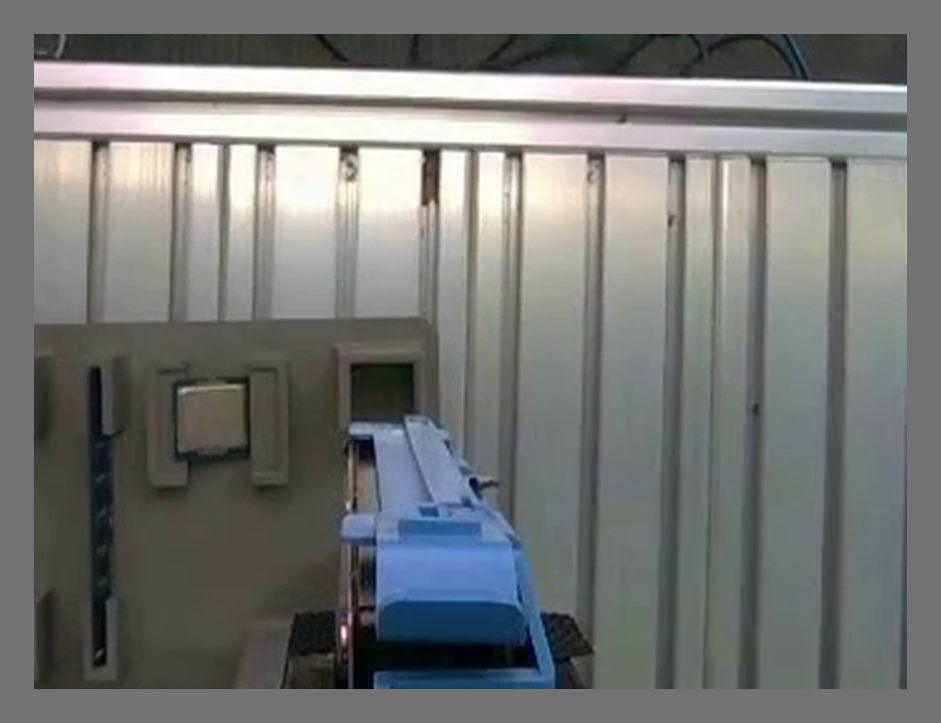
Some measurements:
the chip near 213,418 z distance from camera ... 46.4 centimeters
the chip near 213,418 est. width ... 3.2 centimeters
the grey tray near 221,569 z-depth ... 47.1 centimeters
